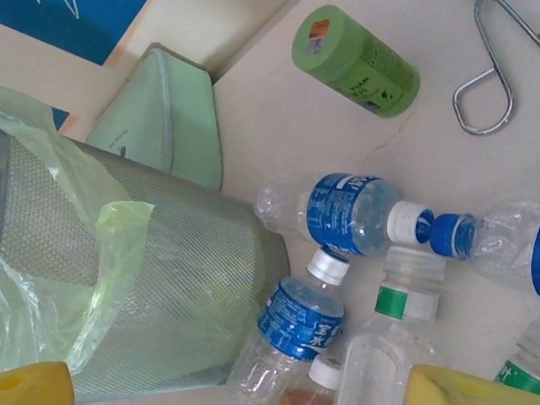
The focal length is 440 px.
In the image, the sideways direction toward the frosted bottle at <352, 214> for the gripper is right.
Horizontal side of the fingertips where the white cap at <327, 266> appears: right
